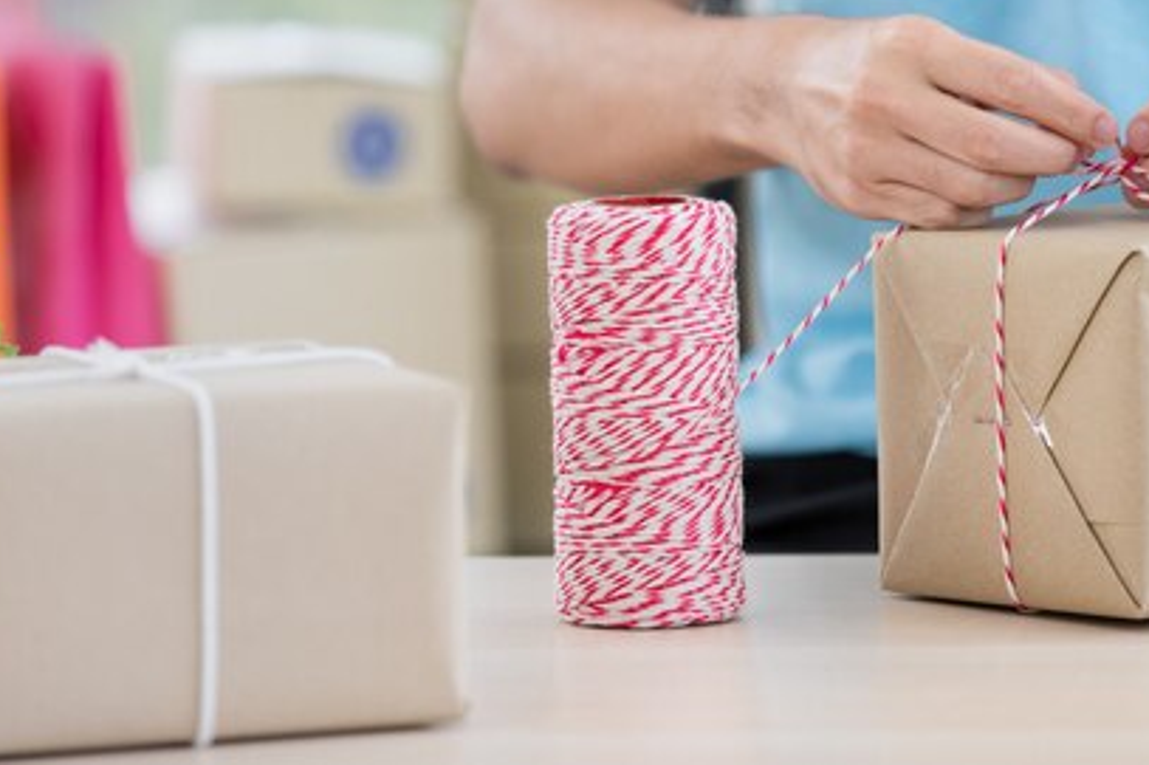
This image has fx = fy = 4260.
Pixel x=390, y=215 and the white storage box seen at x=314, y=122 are 0.08 metres apart.
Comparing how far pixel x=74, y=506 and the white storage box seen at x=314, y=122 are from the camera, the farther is the white storage box seen at x=314, y=122.
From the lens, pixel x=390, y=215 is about 2.75 metres away.
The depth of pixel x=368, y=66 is 2.77 metres.
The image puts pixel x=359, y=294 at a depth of 2.70 metres.
